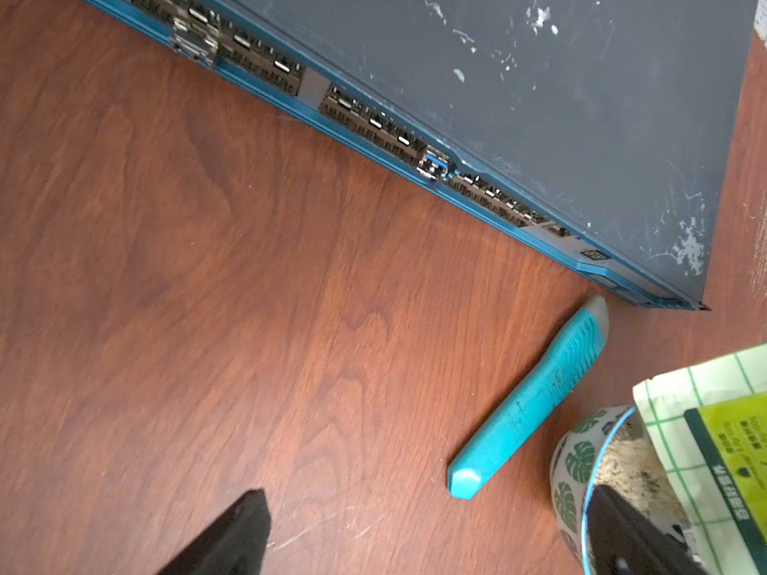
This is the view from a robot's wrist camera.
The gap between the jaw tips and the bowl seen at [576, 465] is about 14 centimetres.
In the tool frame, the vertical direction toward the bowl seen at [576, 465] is down.
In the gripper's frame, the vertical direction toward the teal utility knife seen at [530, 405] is down.
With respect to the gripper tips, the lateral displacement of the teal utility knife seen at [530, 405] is 6 centimetres to the right.
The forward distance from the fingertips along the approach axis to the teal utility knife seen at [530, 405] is 10 centimetres.
